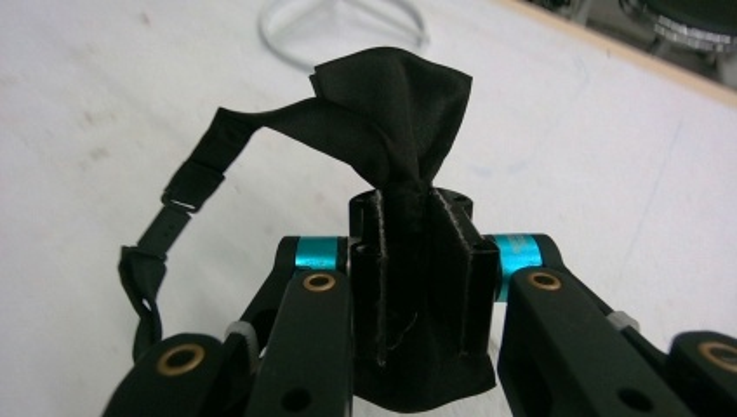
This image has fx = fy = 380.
How far is the strap @ column 395, row 105 from me, looking through this camera? If it isn't there, say "absent".

0.110 m

What's the depth to point column 687, row 256?

0.206 m

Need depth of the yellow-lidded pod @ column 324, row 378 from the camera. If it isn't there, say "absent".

absent

